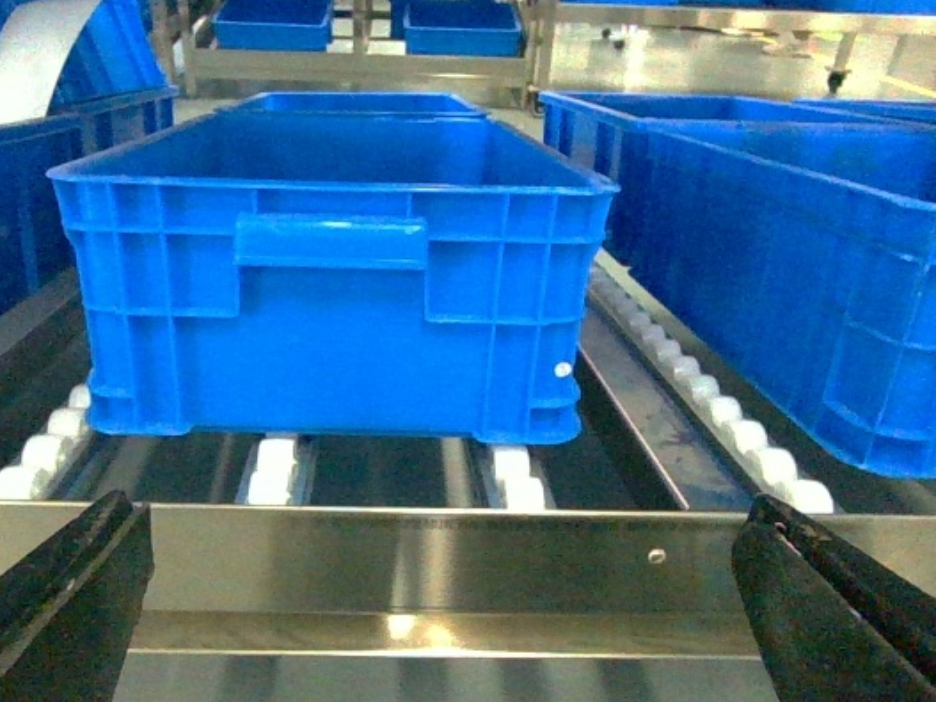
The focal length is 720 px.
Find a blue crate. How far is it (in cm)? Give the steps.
Location: (329, 271)
Opposite edges: (80, 270), (586, 280)
Size in pixels = √((586 - 80)² + (280 - 270)²) = 506 px
Real size ≈ 28.8 cm
Distance from the camera = focal length · real size / size in pixels = 720 · 28.8 / 506 = 41.0 cm
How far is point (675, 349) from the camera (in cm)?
62.7
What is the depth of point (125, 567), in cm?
9.6
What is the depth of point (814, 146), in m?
0.76
